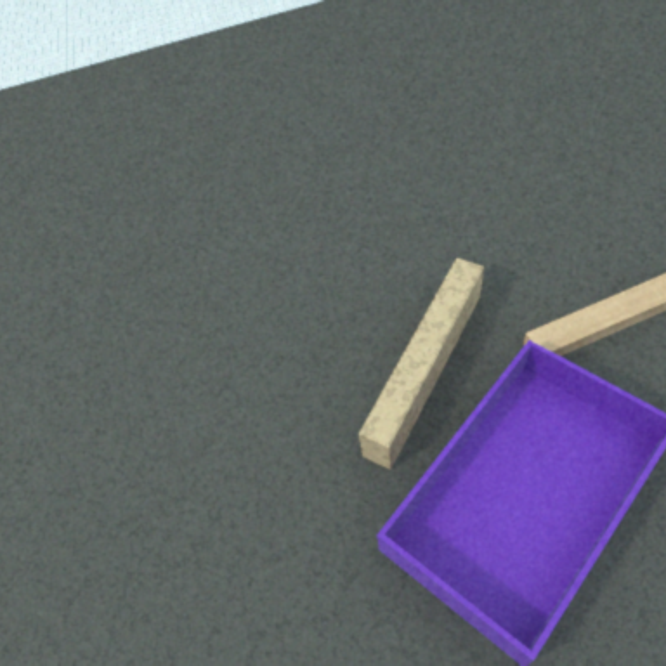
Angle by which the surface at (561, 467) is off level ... 0 degrees
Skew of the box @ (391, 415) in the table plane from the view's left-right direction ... 61 degrees
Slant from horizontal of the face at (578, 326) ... 1 degree
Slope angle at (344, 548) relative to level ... 0 degrees
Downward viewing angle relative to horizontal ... 56 degrees
